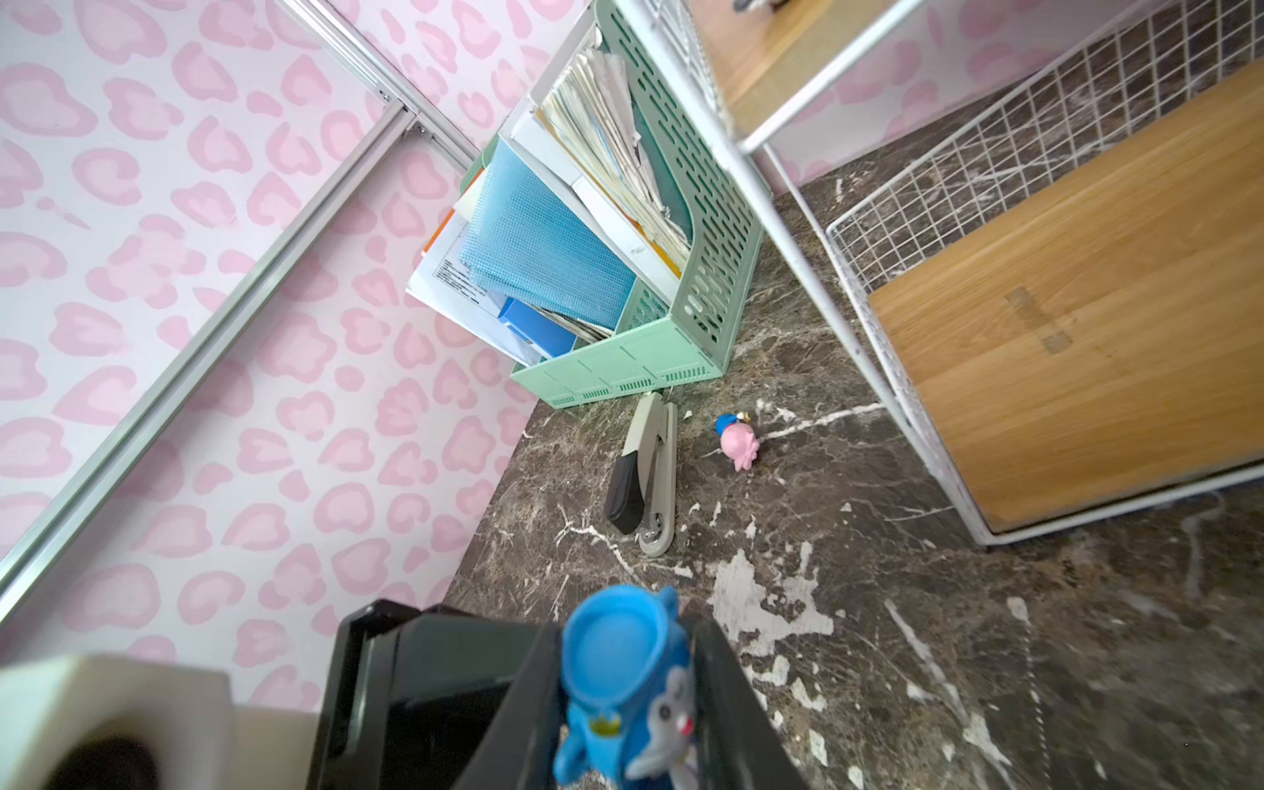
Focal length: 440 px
| true length of the stapler at column 638, row 495 | 136 mm |
| the stapler at column 638, row 495 depth | 378 mm |
